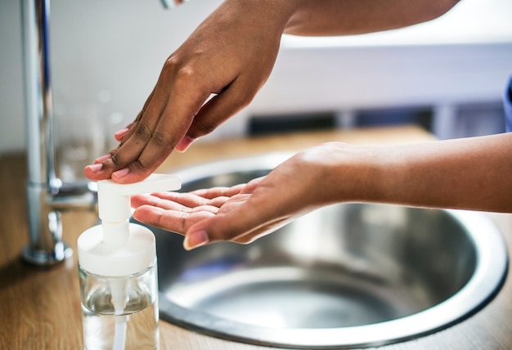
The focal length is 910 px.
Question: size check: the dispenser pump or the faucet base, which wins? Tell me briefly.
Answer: Looks like the dispenser pump.

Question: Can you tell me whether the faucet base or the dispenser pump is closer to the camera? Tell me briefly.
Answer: The dispenser pump, by the look of it.

